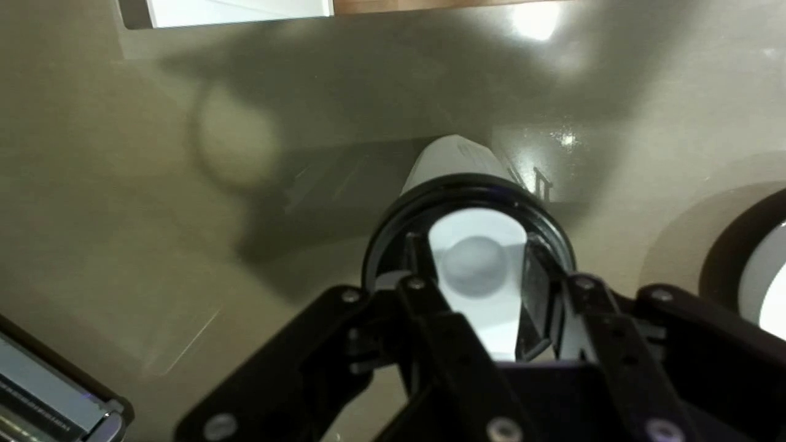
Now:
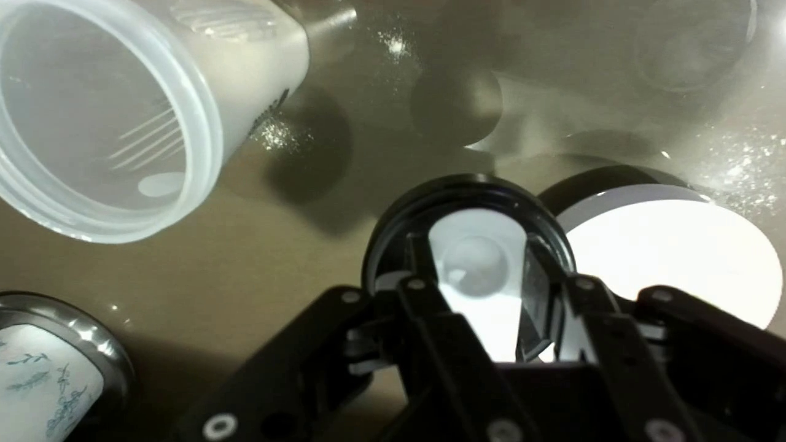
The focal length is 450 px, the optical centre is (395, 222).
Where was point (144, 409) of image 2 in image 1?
out of view
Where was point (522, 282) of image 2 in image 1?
moved
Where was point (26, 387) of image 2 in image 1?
out of view
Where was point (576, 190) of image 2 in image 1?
[763, 215]
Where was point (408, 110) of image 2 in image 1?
[587, 187]
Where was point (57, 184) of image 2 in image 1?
hidden
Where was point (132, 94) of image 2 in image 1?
hidden
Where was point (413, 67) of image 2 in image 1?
[586, 151]
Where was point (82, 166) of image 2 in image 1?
hidden
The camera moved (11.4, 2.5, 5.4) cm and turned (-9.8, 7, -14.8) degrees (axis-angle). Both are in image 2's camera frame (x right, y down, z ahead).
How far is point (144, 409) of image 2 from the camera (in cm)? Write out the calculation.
Match in image 1: out of view, so can't triangulate
Depth ≈ 53.1 cm
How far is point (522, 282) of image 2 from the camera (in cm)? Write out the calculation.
Match in image 1: it moved, so can't triangulate
Depth ≈ 16.9 cm
